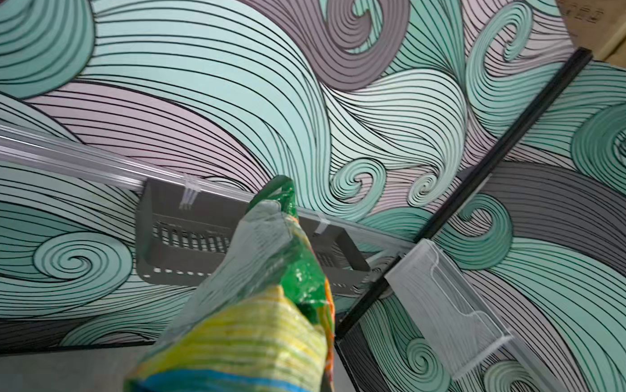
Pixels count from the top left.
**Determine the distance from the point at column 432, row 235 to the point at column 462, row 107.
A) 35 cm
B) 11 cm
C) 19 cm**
A) 35 cm

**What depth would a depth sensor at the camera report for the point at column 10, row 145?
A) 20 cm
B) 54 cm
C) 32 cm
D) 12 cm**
C) 32 cm

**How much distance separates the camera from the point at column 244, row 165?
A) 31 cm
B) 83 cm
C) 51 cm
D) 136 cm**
C) 51 cm

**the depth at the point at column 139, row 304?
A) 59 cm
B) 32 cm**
A) 59 cm

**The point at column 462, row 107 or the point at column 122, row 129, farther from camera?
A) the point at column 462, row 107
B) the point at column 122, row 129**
A) the point at column 462, row 107

